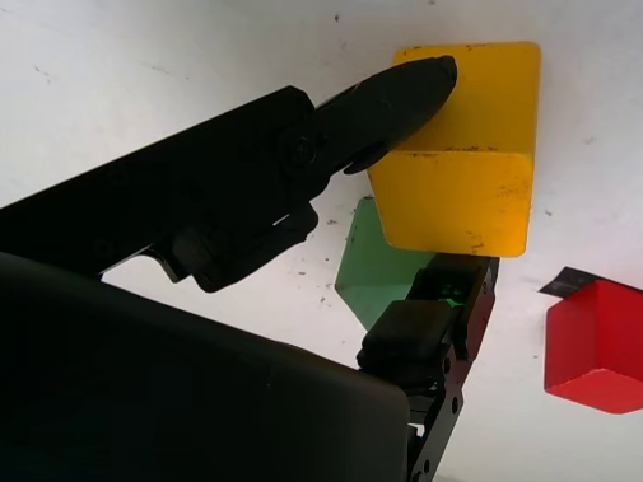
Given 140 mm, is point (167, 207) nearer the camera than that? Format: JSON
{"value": true}
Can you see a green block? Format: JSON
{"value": true}
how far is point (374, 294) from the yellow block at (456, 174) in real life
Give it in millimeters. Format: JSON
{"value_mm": 78}
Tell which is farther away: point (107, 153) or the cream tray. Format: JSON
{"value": null}
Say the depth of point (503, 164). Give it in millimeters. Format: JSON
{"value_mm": 132}
